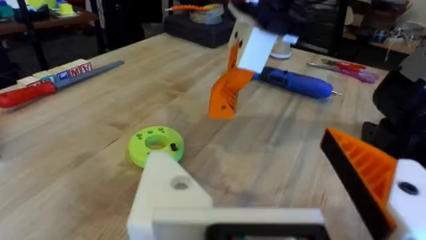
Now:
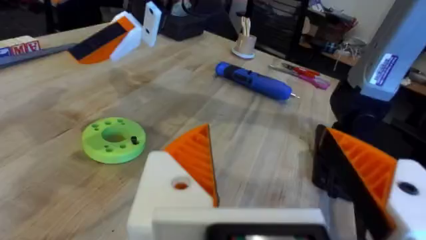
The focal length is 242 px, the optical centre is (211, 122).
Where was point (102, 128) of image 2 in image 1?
[145, 137]
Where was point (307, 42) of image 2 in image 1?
[351, 33]
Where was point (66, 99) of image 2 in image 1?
[114, 112]
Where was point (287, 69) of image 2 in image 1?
[328, 65]
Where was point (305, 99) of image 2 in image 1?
[349, 96]
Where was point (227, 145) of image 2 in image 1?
[264, 147]
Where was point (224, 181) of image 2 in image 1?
[262, 184]
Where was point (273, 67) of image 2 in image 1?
[312, 65]
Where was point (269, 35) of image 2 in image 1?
[309, 31]
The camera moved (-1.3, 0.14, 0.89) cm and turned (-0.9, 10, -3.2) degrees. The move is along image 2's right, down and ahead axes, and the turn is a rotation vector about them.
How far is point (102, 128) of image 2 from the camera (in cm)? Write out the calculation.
In image 1: (145, 137)
Lens distortion: small
With the camera's turn undone = (145, 137) rotated by (0.9, -10, 3.2) degrees = (96, 129)
Parallax in x = 96 - 102 = -6 px, too small to triangulate
Estimated depth ≈ 36.6 cm
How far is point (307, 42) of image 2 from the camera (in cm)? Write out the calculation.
In image 1: (351, 33)
Lens distortion: small
With the camera's turn undone = (351, 33) rotated by (0.9, -10, 3.2) degrees = (304, 42)
Parallax in x = 304 - 307 = -3 px, too small to triangulate
Estimated depth ≈ 184.3 cm
